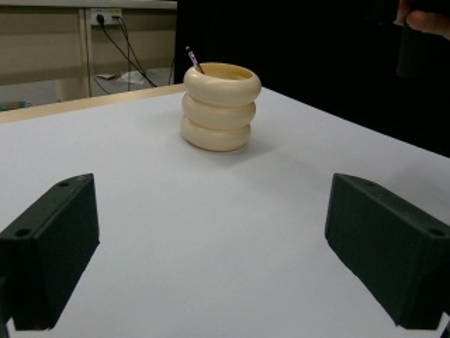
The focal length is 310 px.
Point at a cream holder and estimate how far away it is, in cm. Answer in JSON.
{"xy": [222, 93], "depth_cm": 37.0}
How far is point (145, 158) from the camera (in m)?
0.393
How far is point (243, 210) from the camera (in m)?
0.323
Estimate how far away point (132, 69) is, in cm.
179.4
